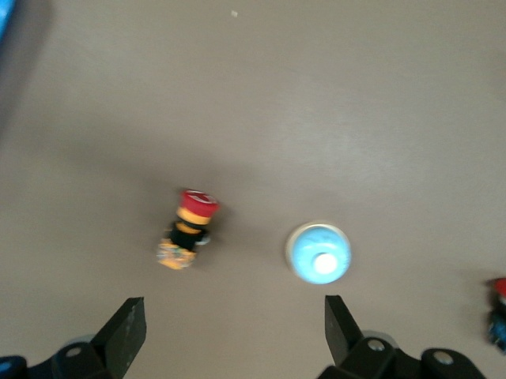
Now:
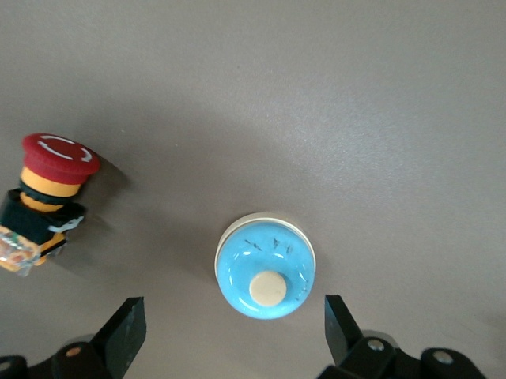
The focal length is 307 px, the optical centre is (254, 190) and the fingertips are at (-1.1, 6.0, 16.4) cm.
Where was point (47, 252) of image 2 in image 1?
[195, 257]
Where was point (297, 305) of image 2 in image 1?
[342, 273]
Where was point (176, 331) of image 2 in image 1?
[265, 300]
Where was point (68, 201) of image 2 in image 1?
[202, 227]
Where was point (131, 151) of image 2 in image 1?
[234, 194]
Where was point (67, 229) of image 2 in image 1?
[205, 243]
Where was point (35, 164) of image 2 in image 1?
[186, 206]
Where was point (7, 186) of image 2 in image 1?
[169, 219]
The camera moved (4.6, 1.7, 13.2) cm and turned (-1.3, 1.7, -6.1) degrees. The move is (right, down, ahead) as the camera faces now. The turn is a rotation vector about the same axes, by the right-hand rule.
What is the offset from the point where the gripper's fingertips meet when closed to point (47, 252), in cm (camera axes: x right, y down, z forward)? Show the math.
In image 1: (195, 257)
Lens distortion: small
Corrected for the turn = (195, 257) rotated by (1.3, -1.7, 6.1) degrees = (179, 243)
Parallax in x = 179 - 47 = 132 px
Pixels from centre = 179 - 254 = -75 px
Depth = (focal length × move right - pixels from centre × move ahead) / parallax = (307 × 4.6 - (-75) × 13.2) / 132 = (1412.2 - (-990)) / 132 = 2402.2 / 132 = 18.2 cm
Right of the camera = (x - centre x) × depth / focal length = (47 - 254) × 18.2 / 307 = -12.3 cm
Down from the camera = (y - centre y) × depth / focal length = (252 - 190) × 18.2 / 307 = 3.7 cm
Offset = (right, down, depth) - fingertips = (-12.3, 3.7, 18.2) - (-1.1, 6.0, 16.4) = (-11.2, -2.3, 1.8) cm
Would closing now pinch that exact spot? no
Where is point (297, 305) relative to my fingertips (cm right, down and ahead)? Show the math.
In image 1: (342, 273)
Lens distortion: small
Corrected for the turn = (342, 273) rotated by (1.3, -1.7, 6.1) degrees = (323, 273)
Parallax in y = 273 - 305 = -32 px
Pixels from centre = 273 - 190 = 83 px
Depth = (focal length × move down - pixels from centre × move ahead) / parallax = (307 × 1.7 - 83 × 13.2) / (-32) = (521.9 - 1095.6) / (-32) = -573.7 / (-32) = 17.9 cm
Right of the camera = (x - centre x) × depth / focal length = (297 - 254) × 17.9 / 307 = 2.5 cm
Down from the camera = (y - centre y) × depth / focal length = (305 - 190) × 17.9 / 307 = 6.7 cm
Offset = (right, down, depth) - fingertips = (2.5, 6.7, 17.9) - (-1.1, 6.0, 16.4) = (3.6, 0.7, 1.5) cm
Would closing now pinch that exact spot? no
